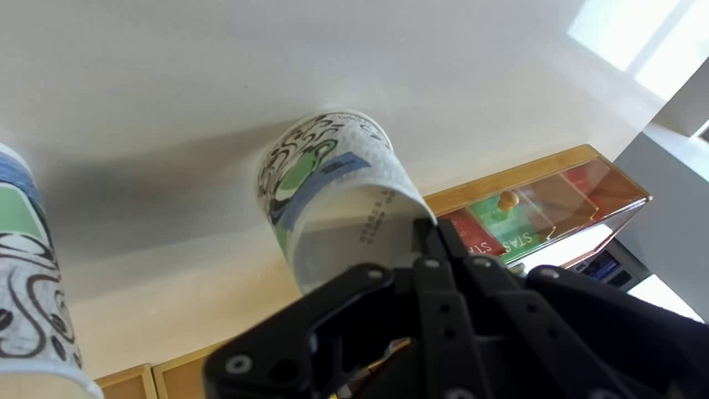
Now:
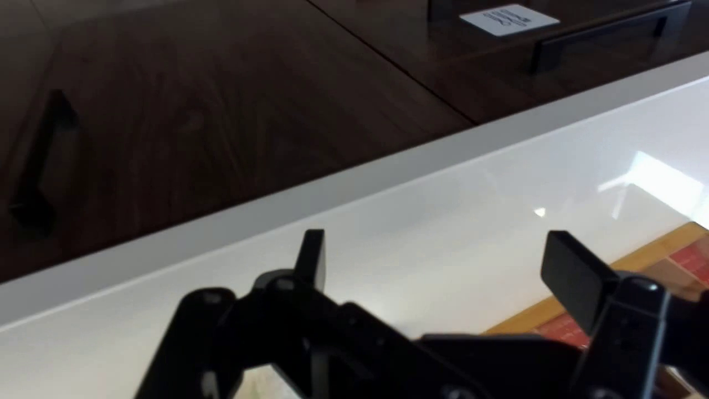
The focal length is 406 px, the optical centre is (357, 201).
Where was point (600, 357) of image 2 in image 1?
on the gripper
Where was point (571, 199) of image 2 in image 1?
[511, 30]
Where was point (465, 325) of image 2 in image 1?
hidden
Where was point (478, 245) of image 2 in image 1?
[380, 49]
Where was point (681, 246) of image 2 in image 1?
[574, 165]
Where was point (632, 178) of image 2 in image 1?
[576, 38]
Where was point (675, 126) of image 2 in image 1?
out of view
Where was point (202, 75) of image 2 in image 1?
out of view
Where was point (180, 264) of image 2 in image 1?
out of view
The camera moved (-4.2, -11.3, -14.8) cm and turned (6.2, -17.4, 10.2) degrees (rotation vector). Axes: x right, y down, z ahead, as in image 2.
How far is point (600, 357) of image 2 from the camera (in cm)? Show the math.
In image 1: it moves with the camera, so can't triangulate
Depth by eye ≈ 7.9 cm
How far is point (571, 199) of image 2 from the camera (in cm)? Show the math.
In image 1: (511, 30)
Lens distortion: small
Corrected for the turn = (511, 30) rotated by (-6.2, 17.4, -10.2) degrees = (627, 17)
Disparity in y = 17 - 199 = -182 px
Pixels from centre = 17 - 201 = -184 px
Depth = (focal length · move down - pixels from centre · move ahead) / disparity = (406 · (-11.3) - (-184) · (-14.8)) / (-182) = (-4587.8 - 2723.2) / (-182) = -7311 / (-182) = 40.2 cm
